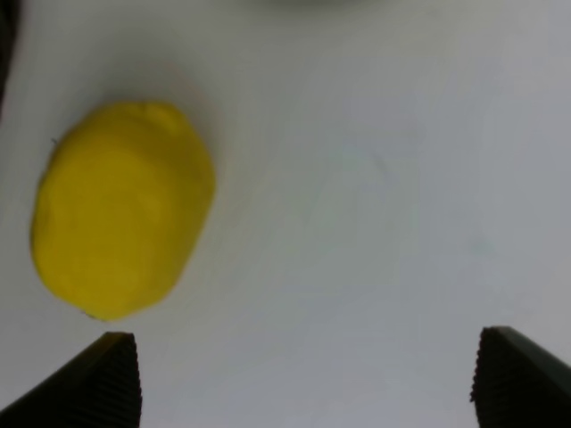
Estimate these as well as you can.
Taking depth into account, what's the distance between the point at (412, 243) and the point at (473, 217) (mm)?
Close to 29 mm.
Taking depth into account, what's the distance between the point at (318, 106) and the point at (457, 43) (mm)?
Close to 61 mm.
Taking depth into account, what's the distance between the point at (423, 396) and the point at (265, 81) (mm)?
Close to 166 mm.
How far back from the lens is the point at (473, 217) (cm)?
About 24.0 cm from the camera.
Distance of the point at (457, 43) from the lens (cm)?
It's roughly 22.2 cm from the lens.
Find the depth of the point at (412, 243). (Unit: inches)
Close to 9.7 in.
